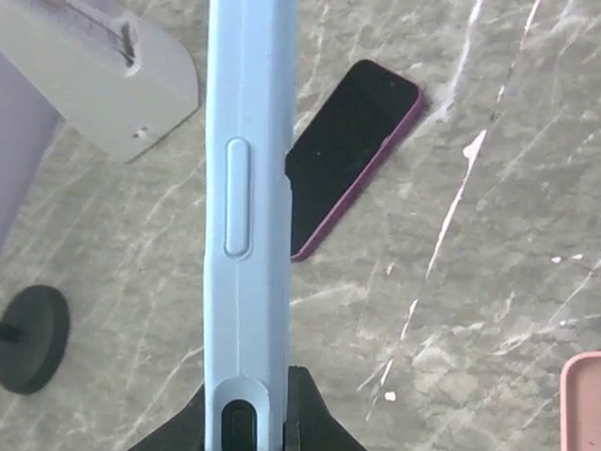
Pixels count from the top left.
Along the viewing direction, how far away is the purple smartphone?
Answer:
401 millimeters.
